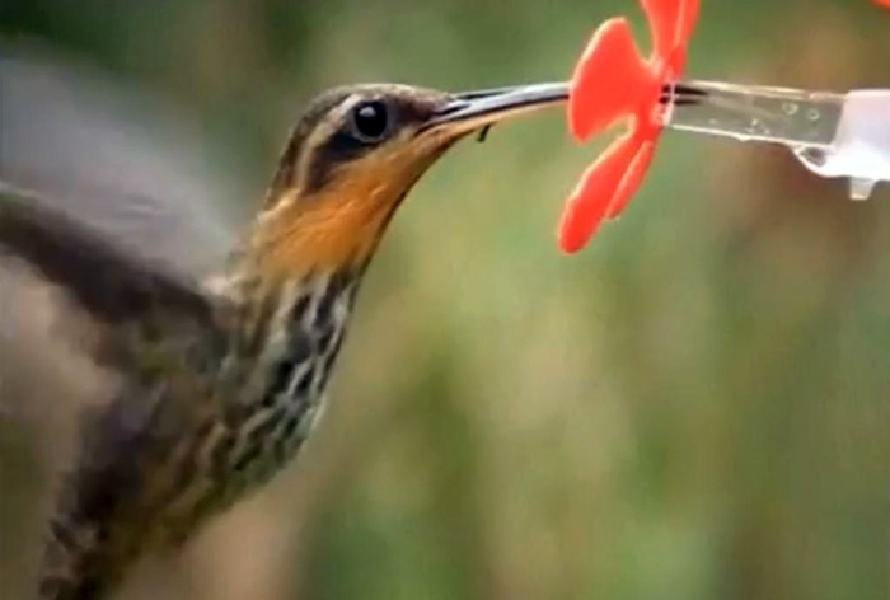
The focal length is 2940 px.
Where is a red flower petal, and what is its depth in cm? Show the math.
Pixel: (607, 80)
Endpoints: (582, 140), (626, 20)
Size in pixels = sqrt((626 - 582)^2 + (140 - 20)^2) = 128 px
Real size: about 1.7 cm
Distance from the camera = focal length * real size / size in pixels = 2940 * 1.7 / 128 = 39.0 cm
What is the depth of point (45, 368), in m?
0.565
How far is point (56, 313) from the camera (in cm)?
54.7
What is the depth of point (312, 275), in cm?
54.0
